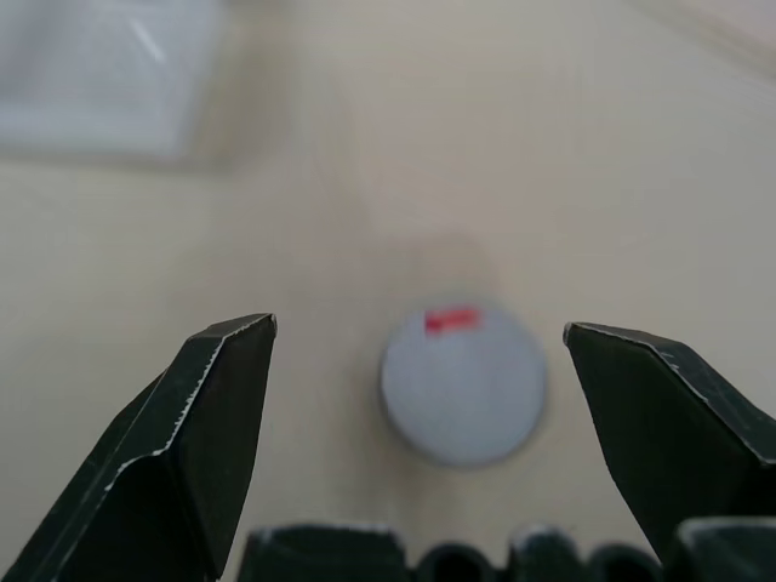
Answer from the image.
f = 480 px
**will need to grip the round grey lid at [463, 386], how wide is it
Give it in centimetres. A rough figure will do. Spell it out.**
Five centimetres

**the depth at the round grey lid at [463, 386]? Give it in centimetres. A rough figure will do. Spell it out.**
Thirteen centimetres

